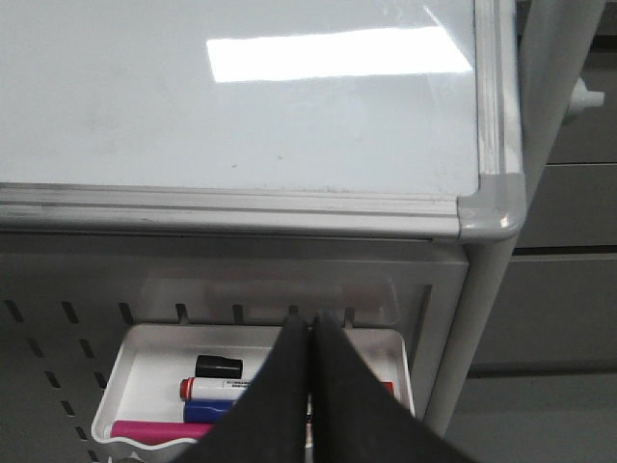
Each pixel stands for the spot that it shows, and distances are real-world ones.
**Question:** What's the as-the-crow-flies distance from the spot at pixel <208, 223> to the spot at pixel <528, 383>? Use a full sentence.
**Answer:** distance from the spot at pixel <208, 223> to the spot at pixel <528, 383> is roughly 42.7 inches

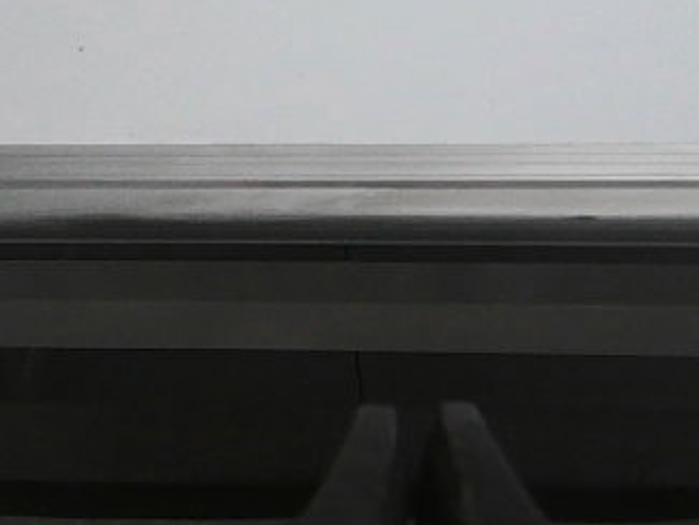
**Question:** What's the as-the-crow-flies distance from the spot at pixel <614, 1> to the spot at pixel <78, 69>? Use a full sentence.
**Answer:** distance from the spot at pixel <614, 1> to the spot at pixel <78, 69> is roughly 5.1 inches

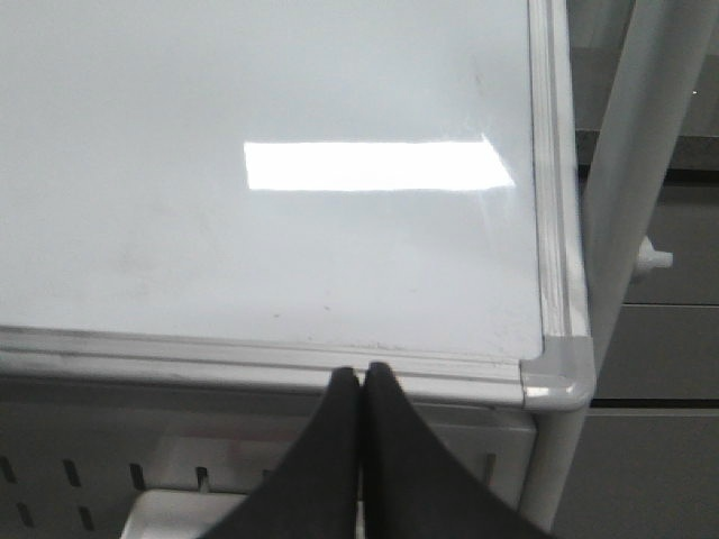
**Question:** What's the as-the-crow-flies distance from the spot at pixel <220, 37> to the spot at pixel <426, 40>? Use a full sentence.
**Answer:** distance from the spot at pixel <220, 37> to the spot at pixel <426, 40> is roughly 4.2 inches

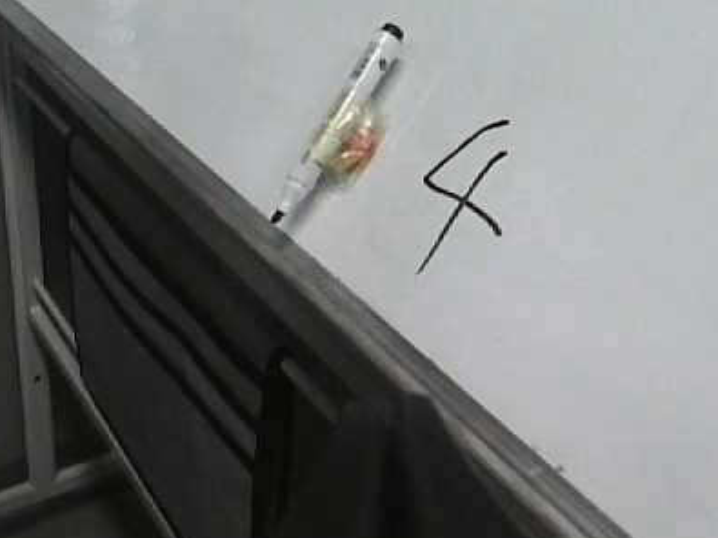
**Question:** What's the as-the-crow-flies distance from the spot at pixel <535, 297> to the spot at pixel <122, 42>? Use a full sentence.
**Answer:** distance from the spot at pixel <535, 297> to the spot at pixel <122, 42> is roughly 16.6 inches

